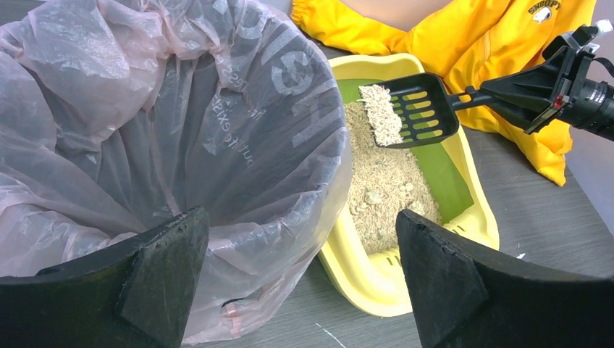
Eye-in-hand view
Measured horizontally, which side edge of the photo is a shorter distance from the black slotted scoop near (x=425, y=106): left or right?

right

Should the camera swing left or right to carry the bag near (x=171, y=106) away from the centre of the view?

right

